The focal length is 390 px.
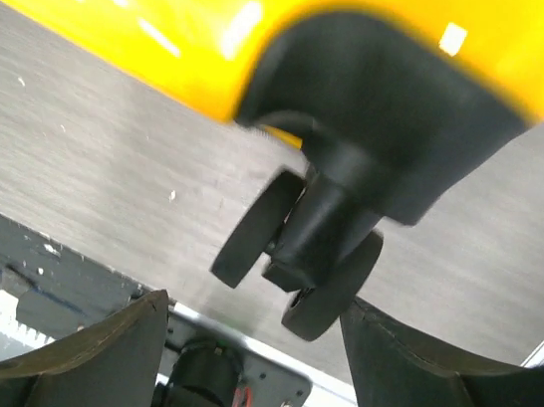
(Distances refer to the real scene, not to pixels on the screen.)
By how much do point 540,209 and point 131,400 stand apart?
27.7 centimetres

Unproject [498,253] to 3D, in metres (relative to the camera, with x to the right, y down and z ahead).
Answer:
(0.158, 0.035, 0.275)

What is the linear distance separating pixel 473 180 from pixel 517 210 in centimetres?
3.8

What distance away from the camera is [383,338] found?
3.28 inches

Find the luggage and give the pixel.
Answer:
(137, 23)

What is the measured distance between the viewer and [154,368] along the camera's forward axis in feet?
0.329

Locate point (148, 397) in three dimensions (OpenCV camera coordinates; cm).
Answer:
(-3.1, 4.9, 9.5)

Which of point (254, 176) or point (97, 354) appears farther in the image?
point (254, 176)

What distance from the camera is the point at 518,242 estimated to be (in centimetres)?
27.1

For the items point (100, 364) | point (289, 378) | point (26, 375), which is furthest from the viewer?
point (289, 378)

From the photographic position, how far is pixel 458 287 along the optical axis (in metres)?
0.287

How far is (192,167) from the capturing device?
0.925ft

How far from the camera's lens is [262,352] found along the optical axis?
1.124 ft

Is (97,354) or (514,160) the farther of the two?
(514,160)

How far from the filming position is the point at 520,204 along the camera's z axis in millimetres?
261

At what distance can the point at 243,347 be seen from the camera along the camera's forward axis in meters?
0.341

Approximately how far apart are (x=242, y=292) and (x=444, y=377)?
0.280m

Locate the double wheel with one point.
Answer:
[297, 262]

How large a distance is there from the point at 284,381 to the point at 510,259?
0.211 metres
